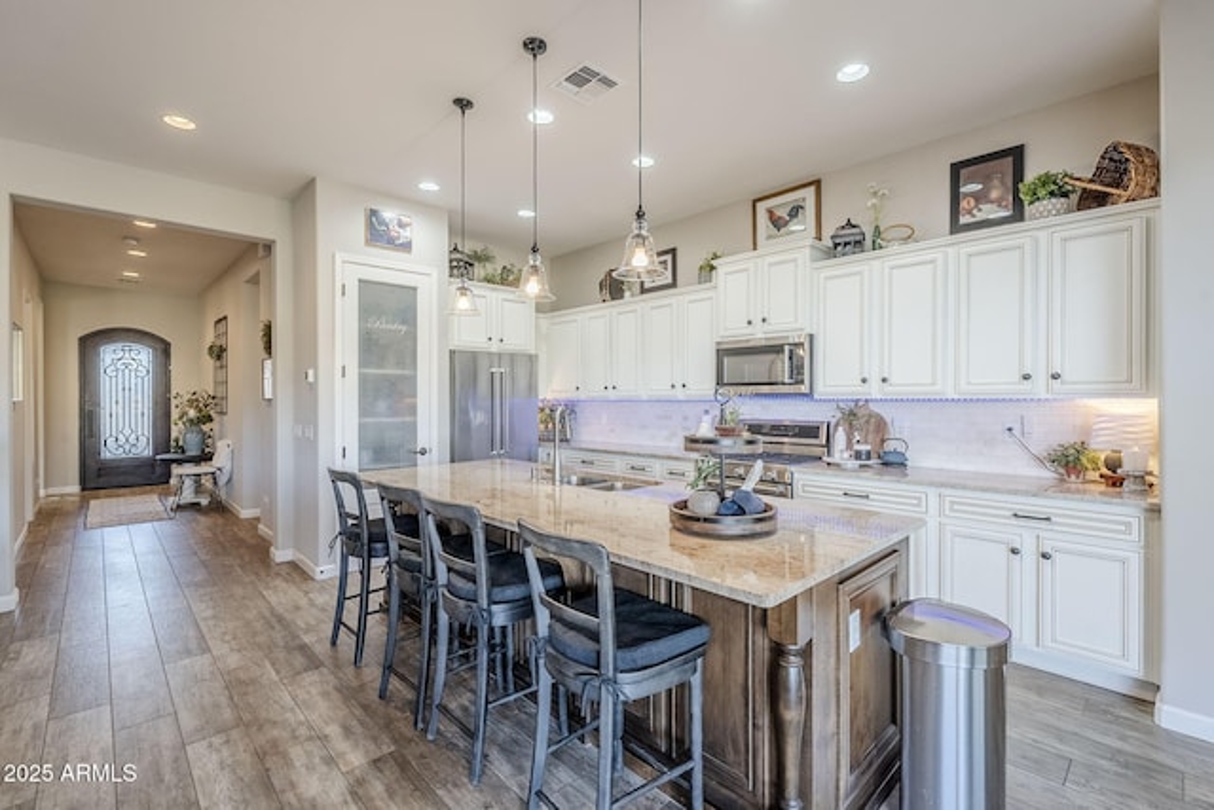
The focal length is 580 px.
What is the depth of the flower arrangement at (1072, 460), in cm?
313.5
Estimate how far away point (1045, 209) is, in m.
3.137
